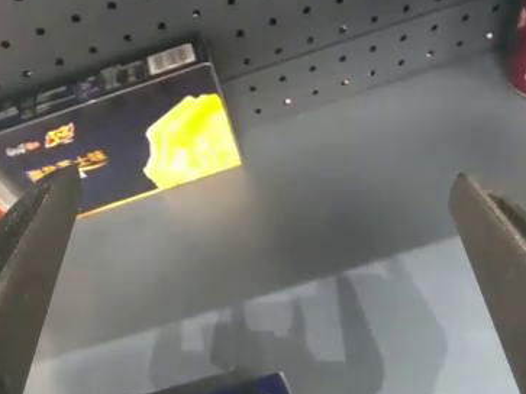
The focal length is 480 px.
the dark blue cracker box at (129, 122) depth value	32.7 cm
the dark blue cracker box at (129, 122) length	16.0 cm
